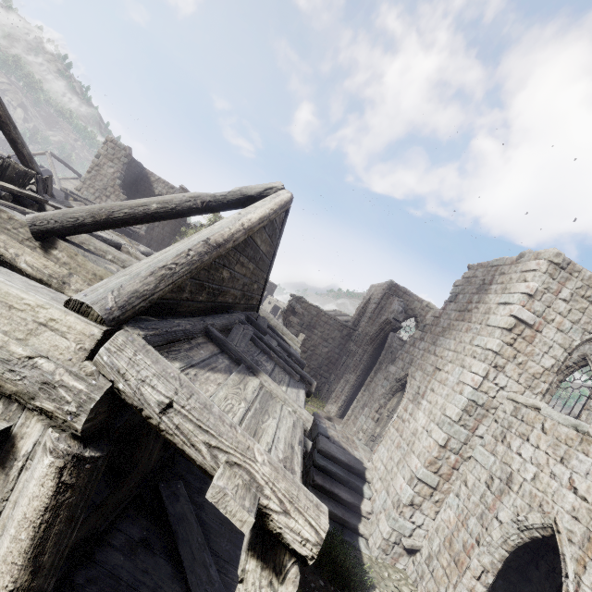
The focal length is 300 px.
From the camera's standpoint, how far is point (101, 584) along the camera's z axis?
11.8 ft

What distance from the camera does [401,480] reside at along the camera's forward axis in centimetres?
965

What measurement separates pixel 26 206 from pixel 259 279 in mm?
5779

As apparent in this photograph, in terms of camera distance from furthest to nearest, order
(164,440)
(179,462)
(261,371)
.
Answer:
1. (179,462)
2. (164,440)
3. (261,371)

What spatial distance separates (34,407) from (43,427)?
0.20m

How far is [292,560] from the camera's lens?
255cm

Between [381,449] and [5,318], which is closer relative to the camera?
[5,318]

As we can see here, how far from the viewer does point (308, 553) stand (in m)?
2.38

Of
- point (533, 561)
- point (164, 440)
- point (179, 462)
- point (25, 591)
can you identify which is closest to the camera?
point (25, 591)

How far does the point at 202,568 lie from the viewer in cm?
430

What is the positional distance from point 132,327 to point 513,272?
1193 cm

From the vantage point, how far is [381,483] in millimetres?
10625

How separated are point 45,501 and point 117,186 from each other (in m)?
25.6

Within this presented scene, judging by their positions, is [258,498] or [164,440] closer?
[258,498]

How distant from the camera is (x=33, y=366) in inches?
94.5

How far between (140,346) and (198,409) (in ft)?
2.49

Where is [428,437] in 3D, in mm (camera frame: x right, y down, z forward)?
(4337, 4639, 9672)

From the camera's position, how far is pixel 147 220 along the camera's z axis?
565cm

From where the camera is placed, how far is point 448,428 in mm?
9125

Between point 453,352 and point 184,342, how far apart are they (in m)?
10.3

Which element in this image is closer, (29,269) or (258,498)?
(258,498)

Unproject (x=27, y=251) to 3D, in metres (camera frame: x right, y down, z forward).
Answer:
(-4.60, -0.77, 5.07)

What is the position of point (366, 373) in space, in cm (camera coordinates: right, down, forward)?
(531, 579, 2220)
